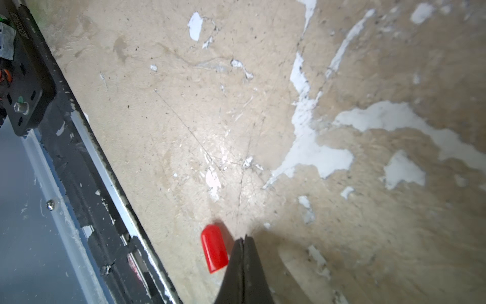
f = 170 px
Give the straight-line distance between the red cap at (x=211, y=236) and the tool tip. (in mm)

22

